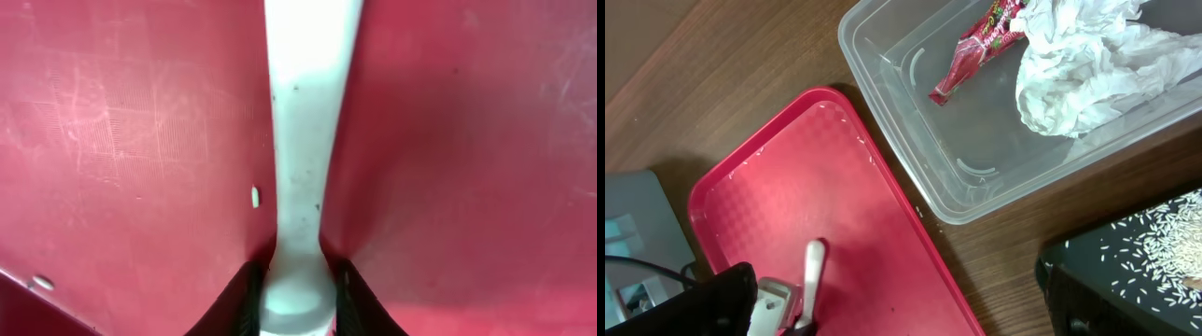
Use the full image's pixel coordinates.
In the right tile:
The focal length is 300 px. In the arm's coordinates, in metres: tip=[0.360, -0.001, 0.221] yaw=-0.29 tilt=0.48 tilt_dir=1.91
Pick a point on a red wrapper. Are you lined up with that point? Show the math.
Red wrapper: at (983, 42)
Spot straight below the gripper: (957, 205)
Gap right in the image: about 0.014 m
Gap up in the image: about 0.143 m
Image right, in the arm's axes = (cos(yaw), sin(yaw)) = (cos(-0.29), sin(-0.29)) = (0.958, -0.286)
Image up, in the arm's axes = (-sin(yaw), cos(yaw)) = (0.286, 0.958)
Move = gap right * image right + gap up * image up = 0.014 * (0.958, -0.286) + 0.143 * (0.286, 0.958) = (0.054, 0.133) m
Target = tip + move = (0.360, -0.001) + (0.054, 0.133) = (0.414, 0.132) m
Length of the move = sqrt(0.054^2 + 0.133^2) = 0.144 m
Lined up (within 0.02 m)? 0.144 >= 0.02, so no
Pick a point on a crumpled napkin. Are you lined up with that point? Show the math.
Crumpled napkin: at (1081, 61)
Spot straight below the gripper: (957, 205)
Gap right in the image: about 0.095 m
Gap up in the image: about 0.119 m
Image right, in the arm's axes = (cos(yaw), sin(yaw)) = (cos(-0.29), sin(-0.29)) = (0.958, -0.286)
Image up, in the arm's axes = (-sin(yaw), cos(yaw)) = (0.286, 0.958)
Move = gap right * image right + gap up * image up = 0.095 * (0.958, -0.286) + 0.119 * (0.286, 0.958) = (0.125, 0.087) m
Target = tip + move = (0.360, -0.001) + (0.125, 0.087) = (0.485, 0.086) m
Length of the move = sqrt(0.125^2 + 0.087^2) = 0.152 m
Lined up (within 0.02 m)? 0.152 >= 0.02, so no
